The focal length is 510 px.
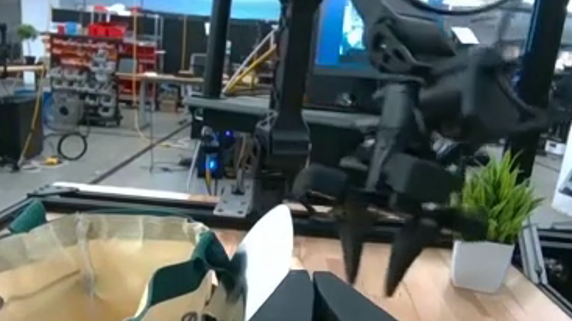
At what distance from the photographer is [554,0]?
2.211ft

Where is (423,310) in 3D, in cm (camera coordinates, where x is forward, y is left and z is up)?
(43.7, -12.0, -13.2)

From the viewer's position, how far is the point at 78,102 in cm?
396.6

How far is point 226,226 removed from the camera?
604mm

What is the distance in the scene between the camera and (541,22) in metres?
0.685

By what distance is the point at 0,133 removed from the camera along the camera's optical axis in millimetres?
3342

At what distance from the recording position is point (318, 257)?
534 millimetres

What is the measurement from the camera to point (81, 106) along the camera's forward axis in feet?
13.030

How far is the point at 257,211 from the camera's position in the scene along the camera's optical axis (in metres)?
0.656

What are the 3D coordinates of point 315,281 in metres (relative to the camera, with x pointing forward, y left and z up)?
(0.098, -0.006, -0.024)

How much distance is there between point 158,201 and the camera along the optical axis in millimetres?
665
